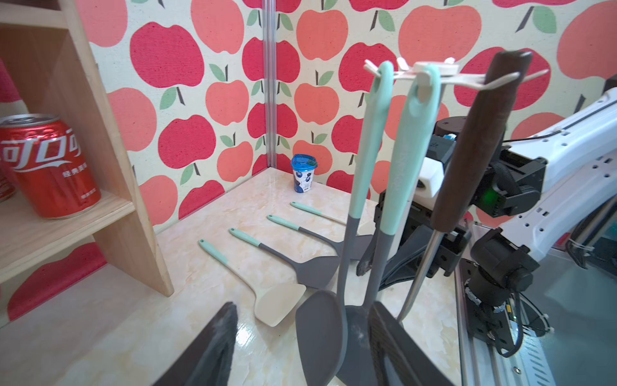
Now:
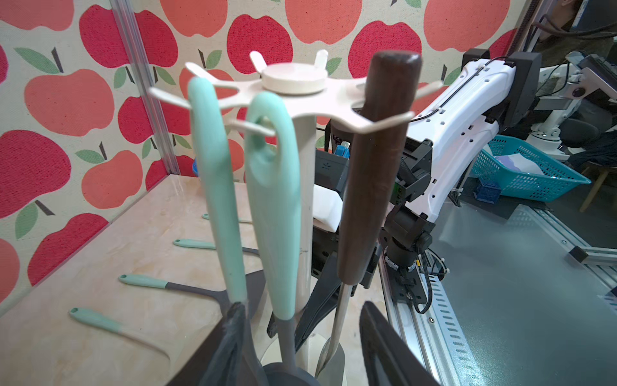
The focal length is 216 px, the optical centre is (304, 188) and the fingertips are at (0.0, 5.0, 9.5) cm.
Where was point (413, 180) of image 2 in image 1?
[516, 192]
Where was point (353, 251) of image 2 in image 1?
[452, 196]
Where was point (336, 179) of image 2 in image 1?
[442, 154]
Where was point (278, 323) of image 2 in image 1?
[381, 240]
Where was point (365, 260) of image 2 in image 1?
[456, 209]
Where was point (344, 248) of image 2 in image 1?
[444, 194]
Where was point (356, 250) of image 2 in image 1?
[454, 195]
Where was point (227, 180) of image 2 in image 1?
[384, 121]
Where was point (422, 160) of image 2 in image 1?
[531, 176]
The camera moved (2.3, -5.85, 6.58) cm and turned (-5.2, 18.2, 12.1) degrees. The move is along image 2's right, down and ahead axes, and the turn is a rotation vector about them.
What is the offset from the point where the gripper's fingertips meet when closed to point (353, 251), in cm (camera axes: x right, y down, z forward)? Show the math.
Same point in image 1: (452, 196)
Lens distortion: small
Without the rotation = (452, 196) rotated by (5.2, -18.2, -12.1) degrees = (365, 156)
Parallax in y = 156 - 251 = -95 px
Pixels from centre = 156 - 188 = -32 px
Depth = (focal length * move down - pixels from centre * move ahead) / parallax = (216 * (-5.85) - (-32) * 6.58) / (-95) = (-1263.6 - (-210.56)) / (-95) = -1053.04 / (-95) = 11.1 cm
Right of the camera: about 2.6 cm
Down from the camera: about 3.0 cm
Offset = (right, down, depth) - fingertips = (2.6, 3.0, 11.1) - (0.0, 5.0, 9.5) = (2.6, -2.0, 1.6) cm
Between the fingers? no
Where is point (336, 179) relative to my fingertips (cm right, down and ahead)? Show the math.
Same point in image 1: (442, 154)
Lens distortion: small
Without the rotation = (442, 154) rotated by (5.2, -18.2, -12.1) degrees = (351, 121)
Parallax in y = 121 - 179 = -58 px
Pixels from centre = 121 - 188 = -67 px
Depth = (focal length * move down - pixels from centre * move ahead) / parallax = (216 * (-5.85) - (-67) * 6.58) / (-58) = (-1263.6 - (-440.86)) / (-58) = -822.74 / (-58) = 14.2 cm
Right of the camera = (x - centre x) * depth / focal length = (336 - 304) * 14.2 / 216 = 2.1 cm
Down from the camera = (y - centre y) * depth / focal length = (179 - 188) * 14.2 / 216 = -0.6 cm
Offset = (right, down, depth) - fingertips = (2.1, -0.6, 14.2) - (0.0, 5.0, 9.5) = (2.1, -5.6, 4.7) cm
Between the fingers? no
